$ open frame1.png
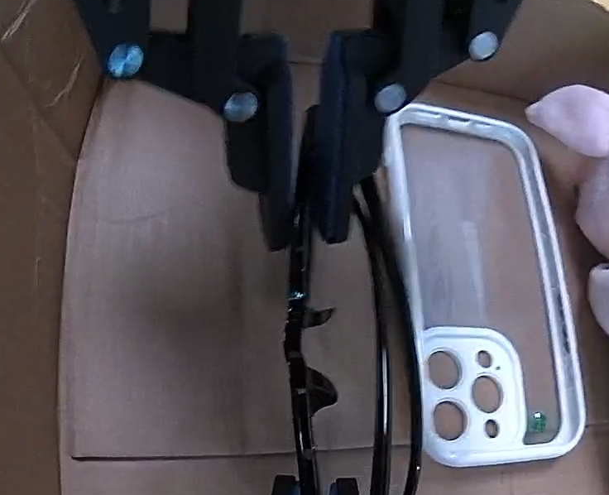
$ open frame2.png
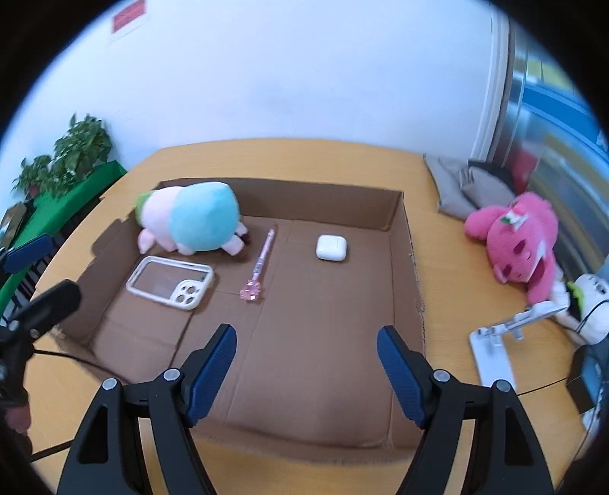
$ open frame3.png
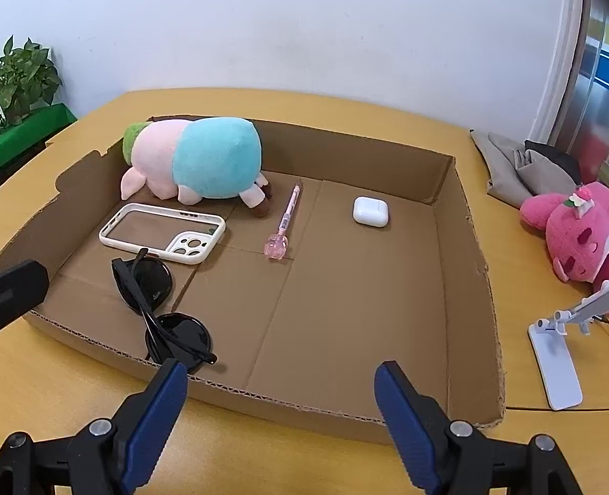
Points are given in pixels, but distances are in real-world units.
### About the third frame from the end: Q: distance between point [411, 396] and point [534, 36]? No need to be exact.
roughly 173 millimeters

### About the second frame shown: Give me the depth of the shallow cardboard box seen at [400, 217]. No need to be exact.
It's roughly 322 millimeters from the lens.

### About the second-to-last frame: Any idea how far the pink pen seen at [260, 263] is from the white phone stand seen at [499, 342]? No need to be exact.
Close to 367 millimeters.

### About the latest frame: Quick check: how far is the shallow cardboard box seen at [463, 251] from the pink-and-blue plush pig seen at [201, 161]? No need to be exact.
They're about 287 millimeters apart.

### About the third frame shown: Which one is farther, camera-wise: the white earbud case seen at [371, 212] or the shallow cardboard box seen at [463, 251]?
The more distant is the white earbud case.

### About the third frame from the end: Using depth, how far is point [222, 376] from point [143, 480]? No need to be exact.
approx 48 millimeters

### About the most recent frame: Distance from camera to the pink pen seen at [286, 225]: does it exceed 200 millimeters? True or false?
True.

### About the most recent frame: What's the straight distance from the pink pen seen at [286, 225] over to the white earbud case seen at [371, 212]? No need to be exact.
Close to 103 millimeters.

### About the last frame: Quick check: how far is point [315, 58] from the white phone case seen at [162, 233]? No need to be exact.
~679 millimeters

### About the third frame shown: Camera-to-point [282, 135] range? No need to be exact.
Its depth is about 411 millimeters.

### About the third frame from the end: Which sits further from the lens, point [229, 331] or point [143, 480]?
Looks like point [229, 331].

